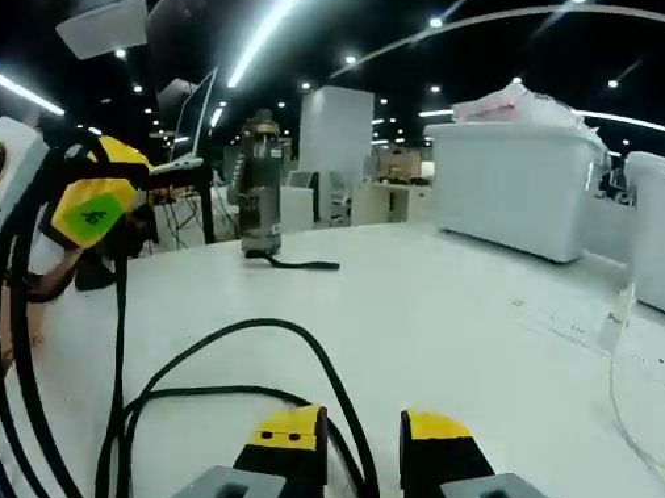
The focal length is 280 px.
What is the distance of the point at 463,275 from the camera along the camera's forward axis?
1.209 feet

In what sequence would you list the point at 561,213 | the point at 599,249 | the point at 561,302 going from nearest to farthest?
the point at 561,302, the point at 561,213, the point at 599,249

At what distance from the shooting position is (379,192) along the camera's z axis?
3.81m

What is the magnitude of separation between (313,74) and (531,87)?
366.9cm

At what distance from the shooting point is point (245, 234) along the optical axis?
18.00 inches

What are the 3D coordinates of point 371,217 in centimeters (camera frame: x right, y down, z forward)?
(54.6, -45.3, 392.6)

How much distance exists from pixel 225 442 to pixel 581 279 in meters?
0.56

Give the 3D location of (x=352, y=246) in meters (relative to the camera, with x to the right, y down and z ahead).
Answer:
(0.038, -0.005, 0.524)

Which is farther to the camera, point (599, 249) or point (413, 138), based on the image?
point (413, 138)

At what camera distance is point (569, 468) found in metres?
0.07

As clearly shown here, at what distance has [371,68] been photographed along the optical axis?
4020mm

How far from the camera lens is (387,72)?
4093mm

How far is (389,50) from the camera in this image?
3.31 m

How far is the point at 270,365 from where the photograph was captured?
190mm

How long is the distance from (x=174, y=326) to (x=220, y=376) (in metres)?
0.10

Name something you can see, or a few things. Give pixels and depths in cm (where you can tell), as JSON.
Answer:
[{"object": "cable", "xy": [255, 322]}, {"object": "thin white cord", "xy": [618, 413]}, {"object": "desktop", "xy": [463, 314], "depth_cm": 25.6}, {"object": "bottle", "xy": [262, 183], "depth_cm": 42.3}, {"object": "flat black strip", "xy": [321, 266], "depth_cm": 40.2}]

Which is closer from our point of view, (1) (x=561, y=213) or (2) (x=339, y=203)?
(1) (x=561, y=213)
